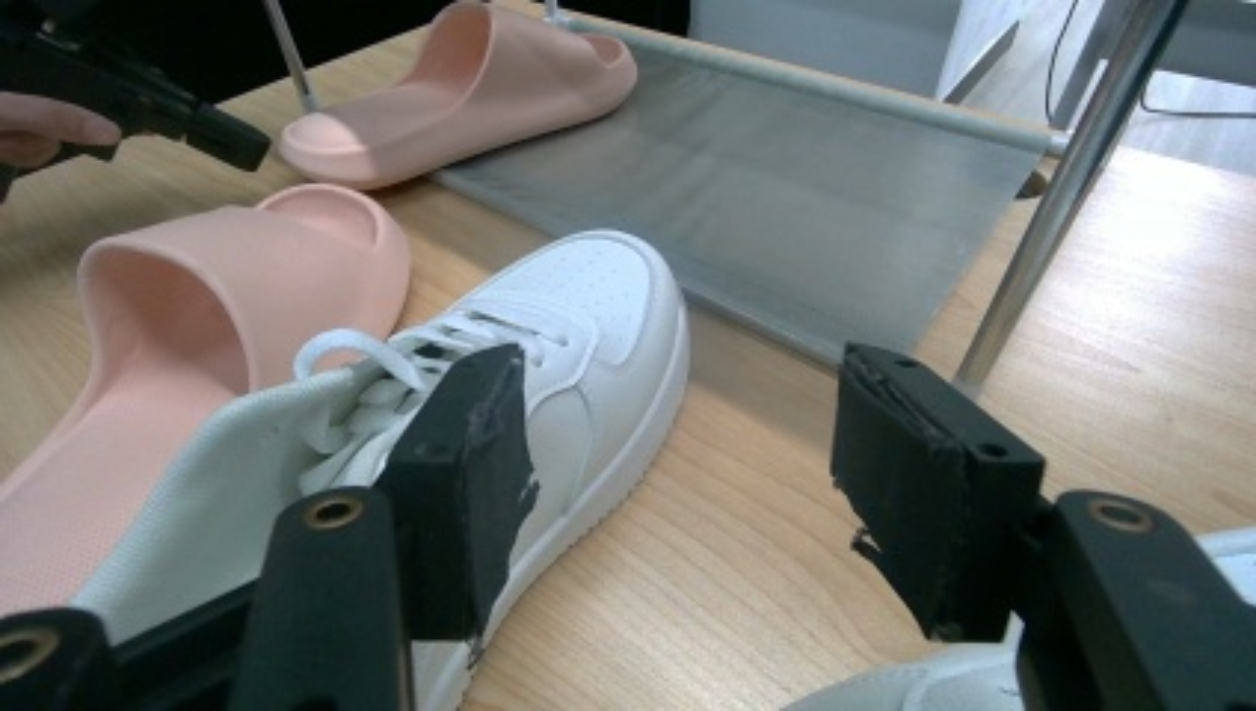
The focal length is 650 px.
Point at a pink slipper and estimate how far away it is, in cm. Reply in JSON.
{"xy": [510, 81], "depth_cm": 42.0}
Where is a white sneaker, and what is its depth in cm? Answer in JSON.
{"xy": [588, 303], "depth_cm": 24.2}
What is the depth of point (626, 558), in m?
0.236
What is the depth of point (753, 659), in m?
0.209
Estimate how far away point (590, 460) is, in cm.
21.7
